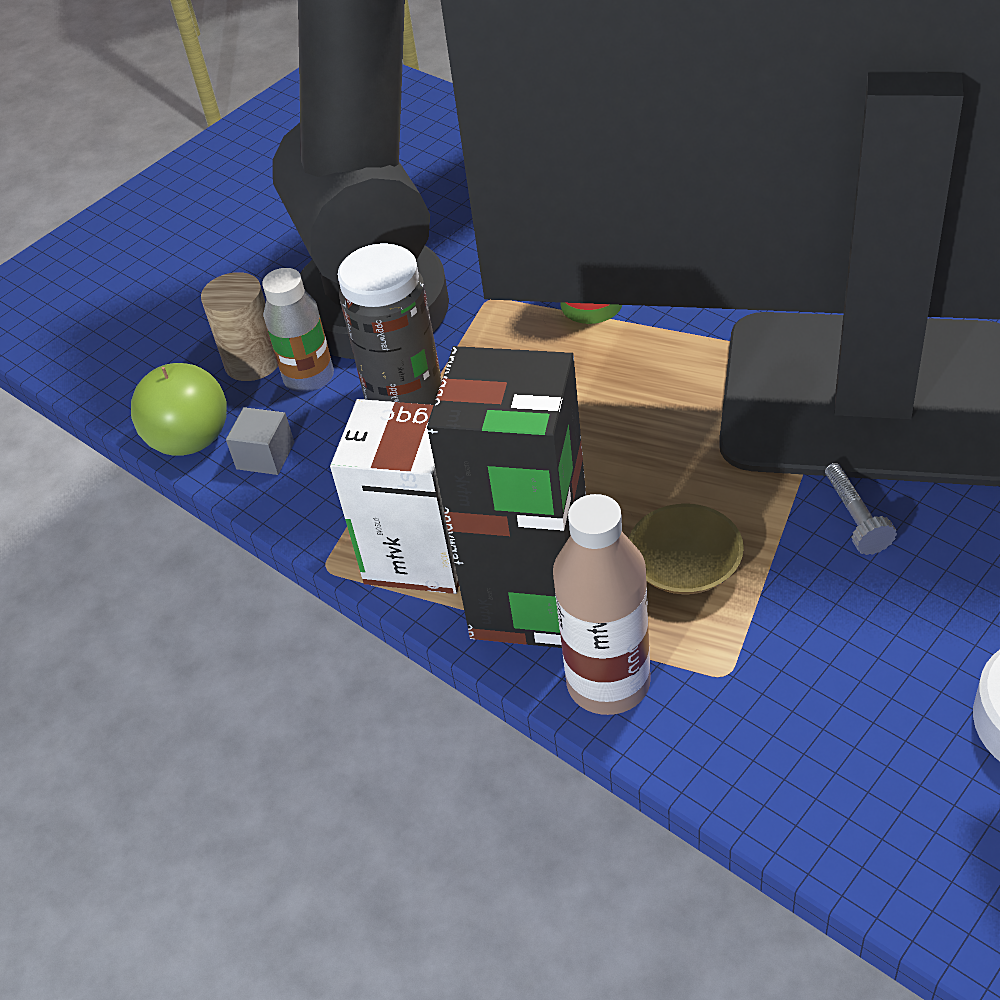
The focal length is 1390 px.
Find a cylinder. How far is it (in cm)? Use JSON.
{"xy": [239, 325], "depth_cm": 109.8}
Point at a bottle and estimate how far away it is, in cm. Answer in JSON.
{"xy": [296, 332], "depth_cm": 107.8}
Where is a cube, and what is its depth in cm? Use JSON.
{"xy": [260, 440], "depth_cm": 104.2}
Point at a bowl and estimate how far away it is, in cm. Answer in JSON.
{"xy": [687, 547], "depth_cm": 97.0}
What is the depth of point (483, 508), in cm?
83.4
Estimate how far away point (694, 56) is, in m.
0.863
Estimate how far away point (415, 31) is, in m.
2.755
